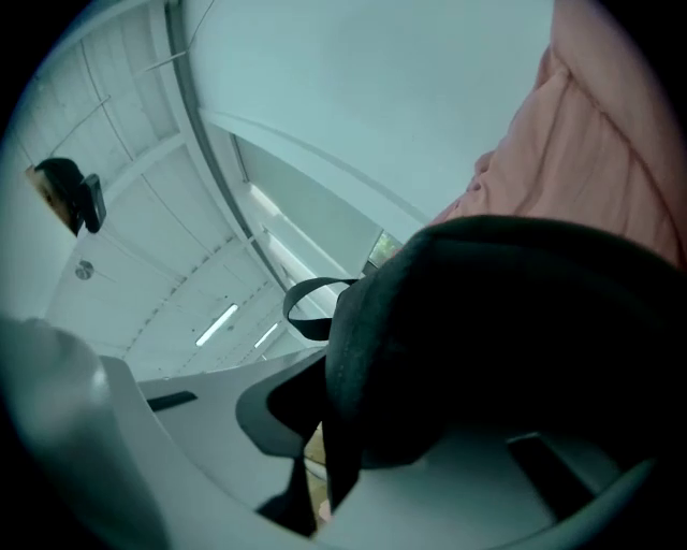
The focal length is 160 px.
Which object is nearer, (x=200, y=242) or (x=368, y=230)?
(x=368, y=230)

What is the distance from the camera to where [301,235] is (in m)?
1.364

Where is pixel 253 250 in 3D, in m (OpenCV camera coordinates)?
(-1.680, -0.315, 2.790)

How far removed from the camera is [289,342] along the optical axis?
709.1 centimetres

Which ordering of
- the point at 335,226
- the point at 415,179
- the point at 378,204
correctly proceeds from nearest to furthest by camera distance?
the point at 415,179, the point at 378,204, the point at 335,226

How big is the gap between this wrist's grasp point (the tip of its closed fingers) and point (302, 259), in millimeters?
1244

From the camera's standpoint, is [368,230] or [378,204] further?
[368,230]

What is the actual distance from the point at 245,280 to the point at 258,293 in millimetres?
952

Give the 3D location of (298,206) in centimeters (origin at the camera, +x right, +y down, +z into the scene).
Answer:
(-32.8, -44.9, 112.5)

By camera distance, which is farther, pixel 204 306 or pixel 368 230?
pixel 204 306

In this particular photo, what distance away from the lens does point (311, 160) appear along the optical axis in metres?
0.467

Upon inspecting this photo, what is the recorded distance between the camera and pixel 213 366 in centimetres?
461.5

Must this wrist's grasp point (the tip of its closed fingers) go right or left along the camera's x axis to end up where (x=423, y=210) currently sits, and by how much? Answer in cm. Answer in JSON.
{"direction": "right", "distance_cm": 20.2}

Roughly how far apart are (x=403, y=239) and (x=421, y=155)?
0.744ft

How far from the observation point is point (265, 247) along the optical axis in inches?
108.08

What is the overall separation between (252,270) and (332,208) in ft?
11.053

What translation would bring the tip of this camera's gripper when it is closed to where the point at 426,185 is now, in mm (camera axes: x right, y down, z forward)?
(190, -234, 201)

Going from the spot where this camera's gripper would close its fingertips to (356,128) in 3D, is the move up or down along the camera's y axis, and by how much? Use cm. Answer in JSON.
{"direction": "up", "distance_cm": 38.3}

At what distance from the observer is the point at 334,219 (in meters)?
0.918

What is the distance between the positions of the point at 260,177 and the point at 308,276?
140.1cm

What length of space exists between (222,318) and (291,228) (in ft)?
10.204

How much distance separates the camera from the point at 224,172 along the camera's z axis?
1.320 m

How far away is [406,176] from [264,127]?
0.613 meters

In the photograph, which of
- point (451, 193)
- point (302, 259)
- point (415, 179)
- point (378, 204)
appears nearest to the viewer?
point (451, 193)

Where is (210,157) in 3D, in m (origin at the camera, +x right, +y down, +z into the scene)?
(-1.453, -1.211, 1.254)

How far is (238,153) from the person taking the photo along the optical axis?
125.2 centimetres

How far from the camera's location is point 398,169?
325 millimetres
